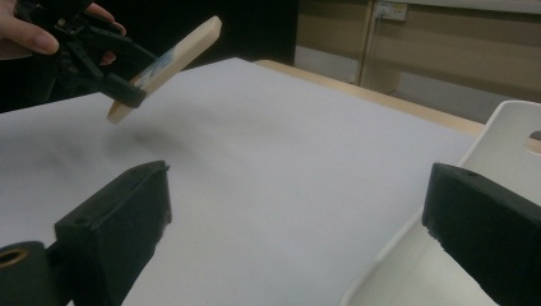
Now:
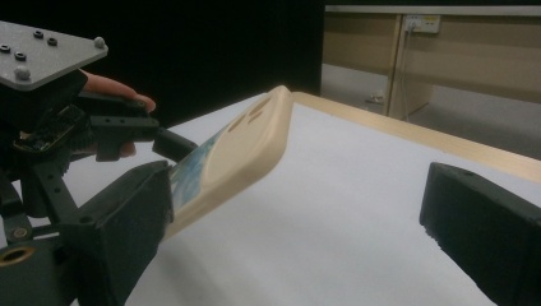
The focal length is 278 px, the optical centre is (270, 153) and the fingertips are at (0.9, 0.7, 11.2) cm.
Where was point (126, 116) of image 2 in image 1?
[111, 31]
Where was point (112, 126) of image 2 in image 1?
[104, 35]
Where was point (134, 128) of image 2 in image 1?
[117, 40]
